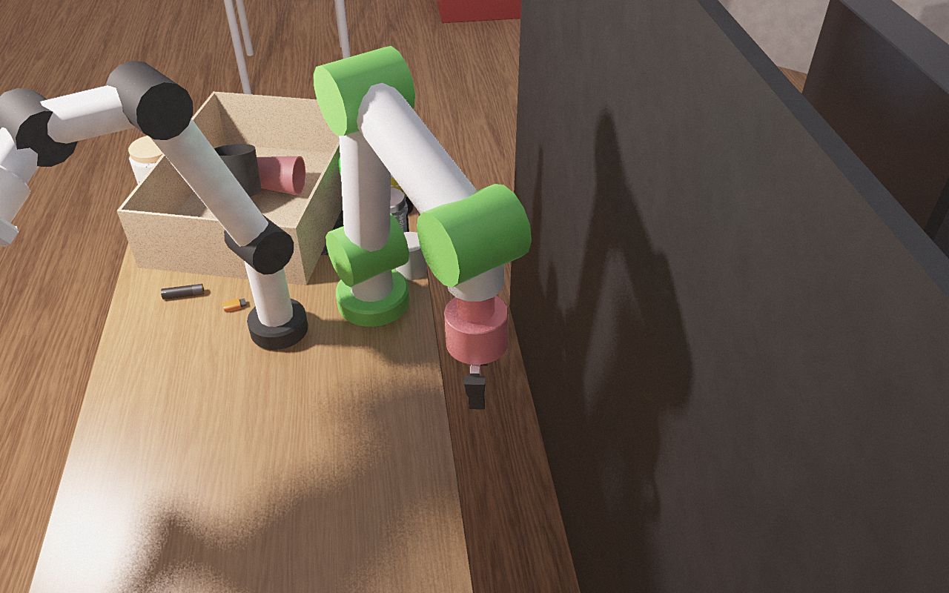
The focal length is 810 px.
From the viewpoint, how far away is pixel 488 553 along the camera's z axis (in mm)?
1646

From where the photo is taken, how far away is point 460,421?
189.8 centimetres

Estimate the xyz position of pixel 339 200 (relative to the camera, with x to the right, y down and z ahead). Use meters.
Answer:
(-0.248, -0.177, 1.489)

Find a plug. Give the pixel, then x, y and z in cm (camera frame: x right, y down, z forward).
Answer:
(233, 305), at (-38.7, 1.4, 129.8)

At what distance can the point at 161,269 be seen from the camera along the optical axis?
4.521ft

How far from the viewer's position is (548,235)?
157.0 cm

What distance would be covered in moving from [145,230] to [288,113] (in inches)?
16.16

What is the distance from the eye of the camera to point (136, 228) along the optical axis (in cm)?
132.3

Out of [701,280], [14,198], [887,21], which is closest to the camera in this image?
[701,280]

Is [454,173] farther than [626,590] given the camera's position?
No

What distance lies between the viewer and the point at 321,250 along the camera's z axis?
1410 mm

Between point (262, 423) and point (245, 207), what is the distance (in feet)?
0.99

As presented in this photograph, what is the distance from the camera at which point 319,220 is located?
138.5 cm

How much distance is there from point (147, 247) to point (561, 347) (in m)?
0.76

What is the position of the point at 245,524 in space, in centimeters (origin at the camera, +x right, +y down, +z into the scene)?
(-28.8, 28.7, 101.6)

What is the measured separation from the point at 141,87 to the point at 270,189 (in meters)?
0.63

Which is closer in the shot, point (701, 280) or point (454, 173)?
point (701, 280)

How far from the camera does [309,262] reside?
1.35m
